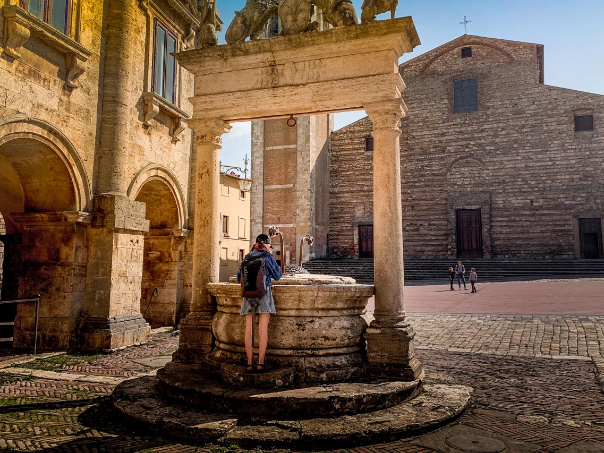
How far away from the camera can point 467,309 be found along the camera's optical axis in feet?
44.2

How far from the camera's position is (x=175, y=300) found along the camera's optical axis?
36.3 feet

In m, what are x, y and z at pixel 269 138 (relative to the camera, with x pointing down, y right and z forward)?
(-5.76, -2.17, 30.66)

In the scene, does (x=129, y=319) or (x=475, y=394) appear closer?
(x=475, y=394)

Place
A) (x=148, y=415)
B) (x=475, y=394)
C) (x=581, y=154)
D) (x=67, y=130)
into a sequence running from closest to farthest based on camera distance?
(x=148, y=415) < (x=475, y=394) < (x=67, y=130) < (x=581, y=154)

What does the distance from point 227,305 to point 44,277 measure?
472 centimetres

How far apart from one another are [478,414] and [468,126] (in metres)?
26.5

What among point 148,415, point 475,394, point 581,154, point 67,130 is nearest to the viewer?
point 148,415

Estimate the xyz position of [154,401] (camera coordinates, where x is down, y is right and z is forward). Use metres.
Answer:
(1.77, -1.49, 4.71)

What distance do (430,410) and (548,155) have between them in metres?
26.1

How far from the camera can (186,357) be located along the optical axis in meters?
5.79

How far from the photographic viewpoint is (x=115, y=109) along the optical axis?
8.96m

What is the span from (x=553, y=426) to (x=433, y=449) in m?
1.37

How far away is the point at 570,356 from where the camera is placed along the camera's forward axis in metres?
7.71

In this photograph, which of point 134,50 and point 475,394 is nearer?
point 475,394

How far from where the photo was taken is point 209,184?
20.6ft

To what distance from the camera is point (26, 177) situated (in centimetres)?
840

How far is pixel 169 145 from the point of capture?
10858 mm

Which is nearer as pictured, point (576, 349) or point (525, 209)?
point (576, 349)

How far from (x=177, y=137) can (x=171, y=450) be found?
850cm

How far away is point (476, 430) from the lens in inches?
163

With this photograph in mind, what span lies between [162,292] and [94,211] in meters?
3.18

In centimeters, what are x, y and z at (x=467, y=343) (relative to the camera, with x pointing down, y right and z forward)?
(224, 315, 895)
